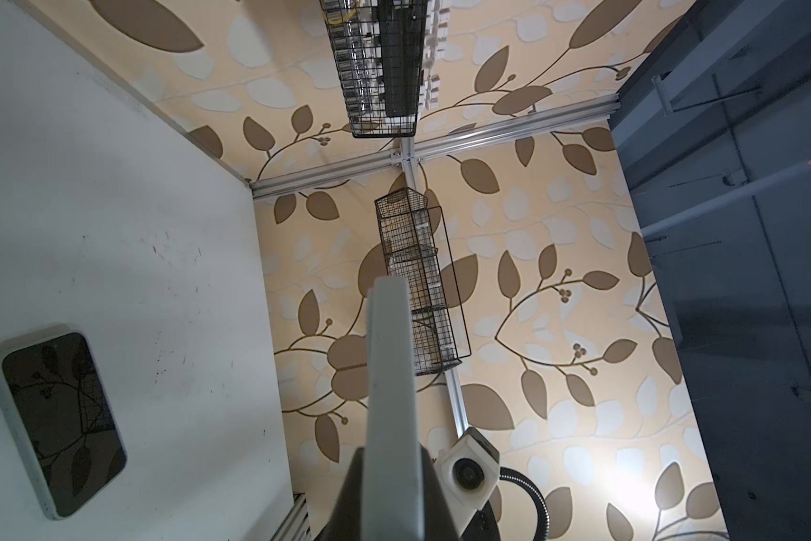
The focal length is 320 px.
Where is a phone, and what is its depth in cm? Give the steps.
Position in the image: (42, 371)
Opposite edges: (28, 334), (92, 496)
Size in the image = √((92 − 28)² + (496 − 334)²) = 174 px
Physical size ≈ 15.4 cm
Distance from the camera = focal length × physical size ÷ size in the image = 320 × 15.4 ÷ 174 = 28.3 cm
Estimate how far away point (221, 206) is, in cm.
64.2
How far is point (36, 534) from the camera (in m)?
0.265
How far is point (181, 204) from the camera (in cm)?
52.3
